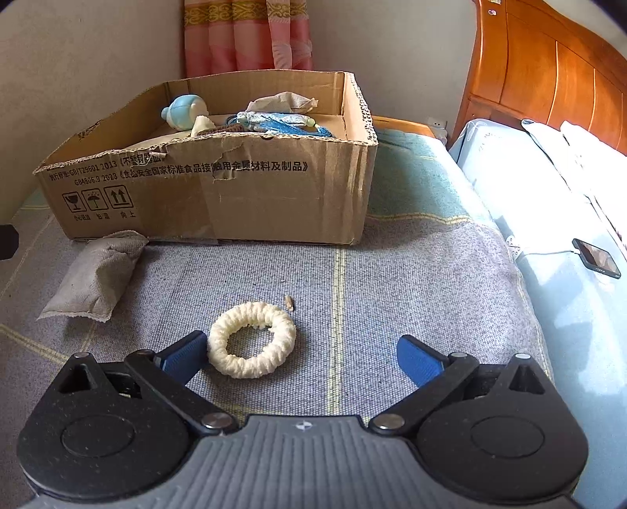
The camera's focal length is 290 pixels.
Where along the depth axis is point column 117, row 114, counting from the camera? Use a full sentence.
Along the camera's viewing axis, point column 117, row 114 is 9.2 inches out.
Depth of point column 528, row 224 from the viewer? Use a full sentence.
The depth of point column 528, row 224 is 20.6 inches.
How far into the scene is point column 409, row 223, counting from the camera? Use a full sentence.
The distance from the camera to point column 409, row 223 is 8.5 inches.
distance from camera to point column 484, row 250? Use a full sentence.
The z-distance from the camera to point column 484, row 250 is 7.6 inches.
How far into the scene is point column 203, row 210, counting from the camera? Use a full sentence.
The distance between the lens and point column 203, row 210 is 6.9 inches.
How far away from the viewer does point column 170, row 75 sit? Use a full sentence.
Point column 170, row 75 sits 22.8 inches from the camera.
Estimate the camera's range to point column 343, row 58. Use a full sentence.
The estimated depth of point column 343, row 58 from the camera is 35.2 inches.
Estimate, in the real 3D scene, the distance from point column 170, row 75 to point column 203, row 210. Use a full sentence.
Taking depth into account, point column 170, row 75 and point column 203, row 210 are 26.8 inches apart.
